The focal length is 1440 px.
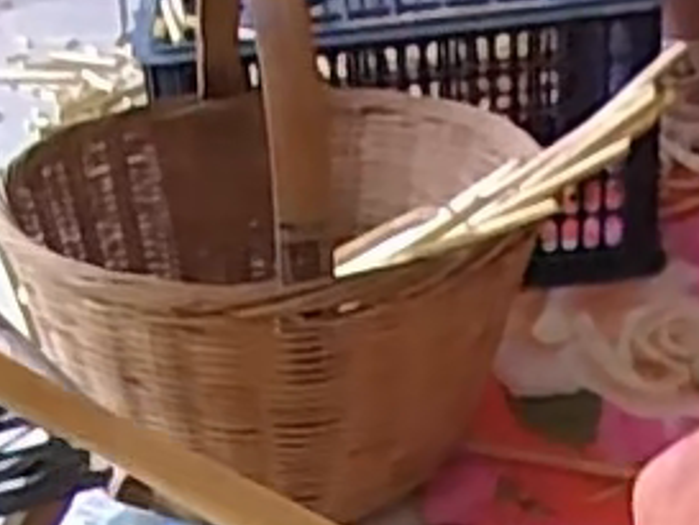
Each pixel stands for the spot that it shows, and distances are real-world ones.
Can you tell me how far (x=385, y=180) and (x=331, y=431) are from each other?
0.322m

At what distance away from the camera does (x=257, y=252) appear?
1.278m

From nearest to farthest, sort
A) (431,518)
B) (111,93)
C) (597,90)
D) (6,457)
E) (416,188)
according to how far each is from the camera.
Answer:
(6,457), (431,518), (416,188), (597,90), (111,93)

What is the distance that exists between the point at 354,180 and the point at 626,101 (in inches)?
12.75

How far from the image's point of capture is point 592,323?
1350 millimetres

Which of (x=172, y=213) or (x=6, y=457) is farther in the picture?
(x=172, y=213)

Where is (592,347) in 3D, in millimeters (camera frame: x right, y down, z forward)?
(215, 76, 1304)

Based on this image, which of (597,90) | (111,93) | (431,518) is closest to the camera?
(431,518)

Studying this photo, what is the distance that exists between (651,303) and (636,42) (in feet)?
0.782

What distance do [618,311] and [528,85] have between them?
0.225m

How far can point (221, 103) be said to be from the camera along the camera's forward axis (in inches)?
48.69

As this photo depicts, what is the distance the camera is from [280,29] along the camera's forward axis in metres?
0.903

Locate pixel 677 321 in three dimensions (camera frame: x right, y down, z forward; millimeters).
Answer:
(297, 55, 1347)

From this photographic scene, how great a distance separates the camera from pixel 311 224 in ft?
3.019

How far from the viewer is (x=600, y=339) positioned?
1320 mm

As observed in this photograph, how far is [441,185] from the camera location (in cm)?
125.7

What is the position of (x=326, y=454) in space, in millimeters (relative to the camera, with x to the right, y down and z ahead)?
(-16, 137, 1022)

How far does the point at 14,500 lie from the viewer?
0.739m

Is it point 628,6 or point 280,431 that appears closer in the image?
point 280,431

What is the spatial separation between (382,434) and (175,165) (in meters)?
0.342

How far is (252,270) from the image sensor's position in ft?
4.208

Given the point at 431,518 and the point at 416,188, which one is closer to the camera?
the point at 431,518

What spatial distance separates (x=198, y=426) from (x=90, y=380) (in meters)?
0.084
